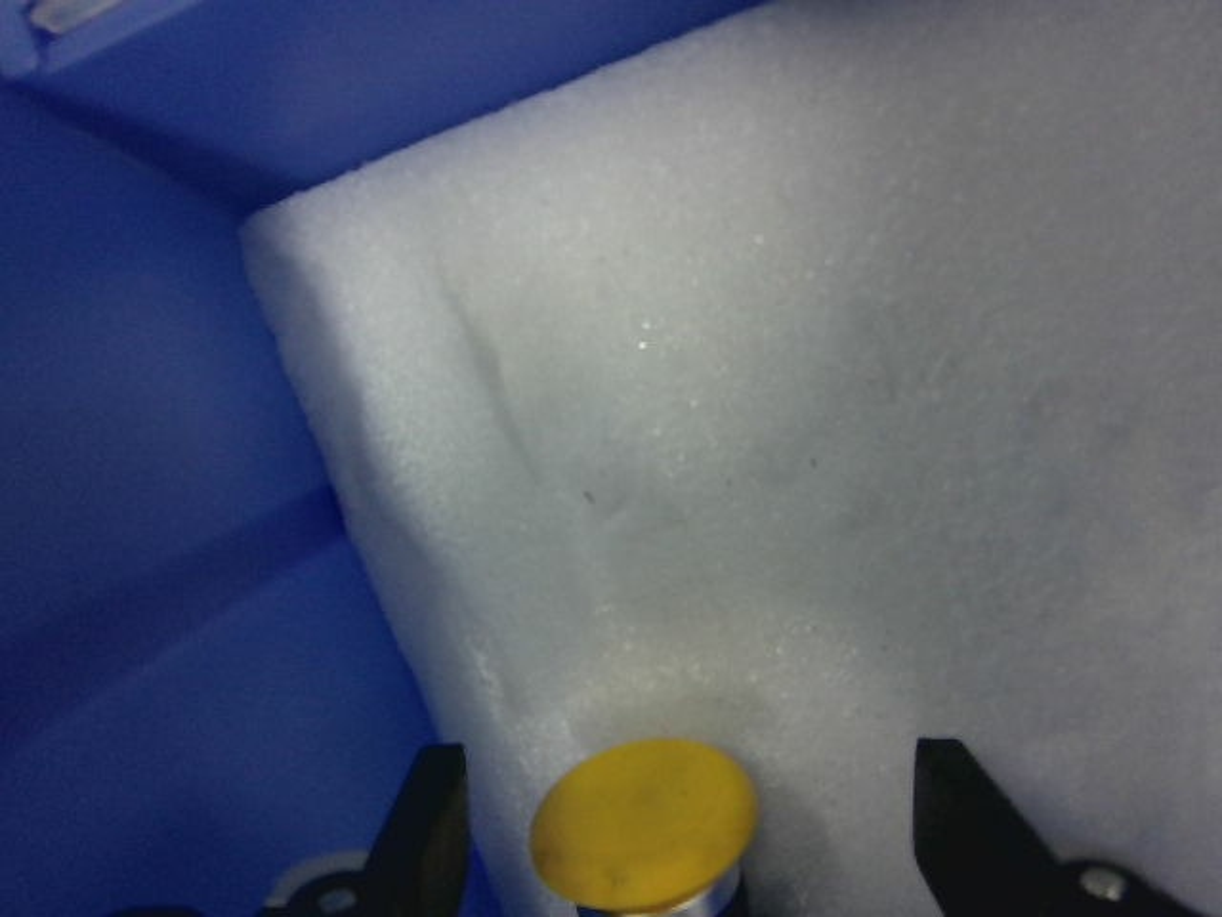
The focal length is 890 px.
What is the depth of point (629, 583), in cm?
16.4
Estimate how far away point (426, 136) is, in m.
0.16
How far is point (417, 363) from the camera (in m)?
0.16
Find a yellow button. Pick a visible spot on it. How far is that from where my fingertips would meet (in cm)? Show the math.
Where the fingertips would meet: pixel (684, 779), depth ≈ 16.0 cm
Yellow button: pixel (638, 830), depth ≈ 14.9 cm
Ahead = object depth − fingertip depth = 14.9 − 16.0 = -1.1 cm
Right of the fingertips ≈ -0.9 cm
Down from the fingertips ≈ 0.5 cm
Total distance = √(ahead² + right² + down²) = √((-1.1)² + (-0.9)² + 0.5²) = 1.5 cm
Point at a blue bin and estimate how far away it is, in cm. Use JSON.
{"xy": [214, 721], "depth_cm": 13.2}
